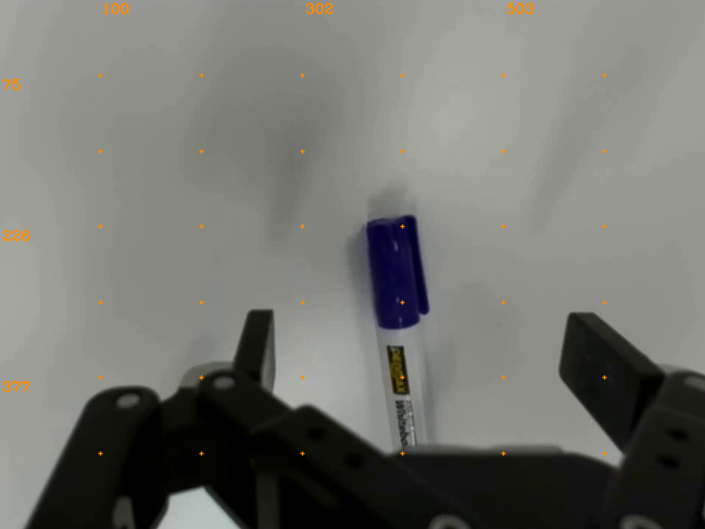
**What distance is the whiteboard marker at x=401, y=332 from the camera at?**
About 19.7 centimetres from the camera.

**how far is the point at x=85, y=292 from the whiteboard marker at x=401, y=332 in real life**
About 11.6 centimetres apart.

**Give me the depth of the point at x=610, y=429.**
About 13.9 centimetres from the camera.

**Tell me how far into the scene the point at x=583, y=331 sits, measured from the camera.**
It's roughly 15.2 centimetres from the lens.

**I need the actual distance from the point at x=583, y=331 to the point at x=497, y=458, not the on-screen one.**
My estimate is 6.8 centimetres.

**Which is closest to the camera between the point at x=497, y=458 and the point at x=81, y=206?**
It looks like the point at x=497, y=458 is nearer.

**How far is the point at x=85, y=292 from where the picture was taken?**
The camera is 19.1 centimetres from the point at x=85, y=292.

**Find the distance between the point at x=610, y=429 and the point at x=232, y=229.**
They're about 13.2 centimetres apart.

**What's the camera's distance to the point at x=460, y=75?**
The camera is 19.1 centimetres from the point at x=460, y=75.

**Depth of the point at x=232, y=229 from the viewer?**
About 19.3 centimetres from the camera.

